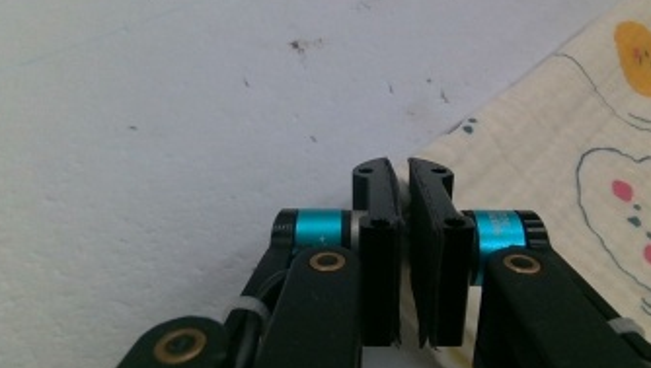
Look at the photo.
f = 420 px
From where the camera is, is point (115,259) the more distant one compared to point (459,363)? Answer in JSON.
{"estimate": true}
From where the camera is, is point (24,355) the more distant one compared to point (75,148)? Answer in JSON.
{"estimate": false}
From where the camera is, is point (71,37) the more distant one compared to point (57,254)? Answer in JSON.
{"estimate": true}
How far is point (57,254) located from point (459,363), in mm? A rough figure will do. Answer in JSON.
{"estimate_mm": 100}
